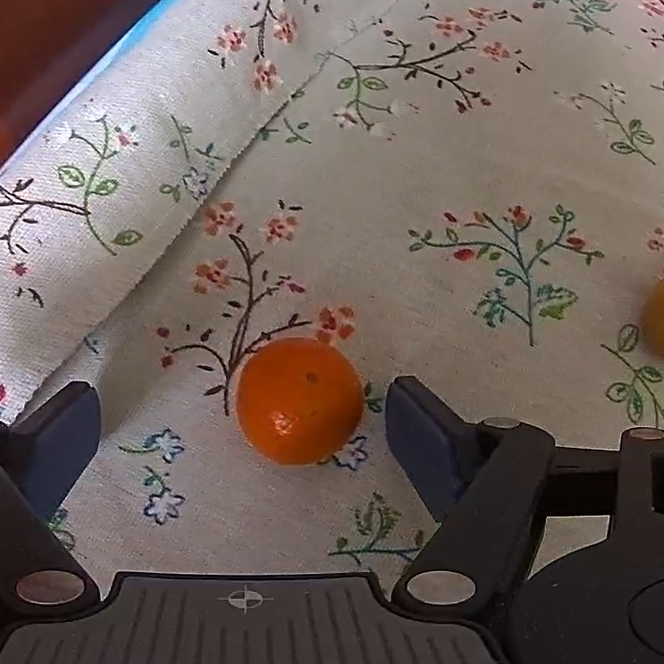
| nearer of the single tangerine at x=298, y=399 and the floral cloth at x=426, y=116 | the single tangerine |
